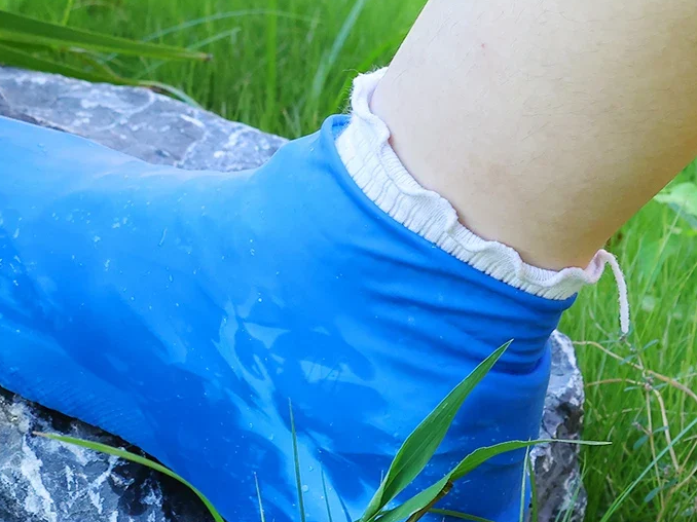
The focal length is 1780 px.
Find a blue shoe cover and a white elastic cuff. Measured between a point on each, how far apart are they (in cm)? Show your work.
Blue shoe cover: at (223, 331), depth: about 64.4 cm
White elastic cuff: at (441, 214), depth: about 60.1 cm
Gap in the image plane: about 8.4 cm
Depth gap = 64.4 - 60.1 = 4.3 cm
Distance = sqrt(gap in the image plane^2 + depth gap^2) = sqrt(8.4^2 + 4.3^2) = 9.4 cm
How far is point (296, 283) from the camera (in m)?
0.63
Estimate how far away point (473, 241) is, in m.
0.60
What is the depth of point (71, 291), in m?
0.68
